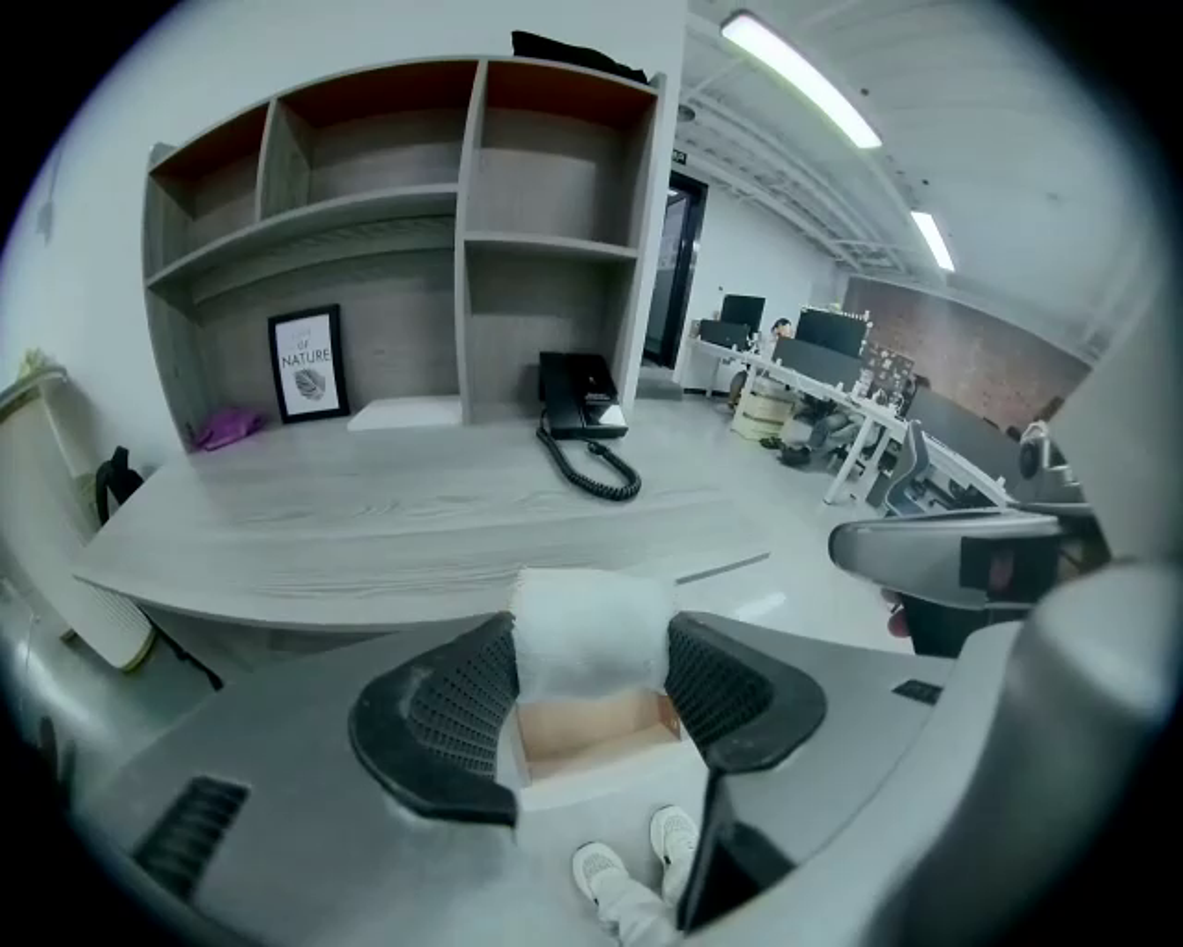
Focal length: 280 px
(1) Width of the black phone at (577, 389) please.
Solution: 0.123 meters
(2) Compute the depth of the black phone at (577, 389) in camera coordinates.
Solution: 0.437 meters
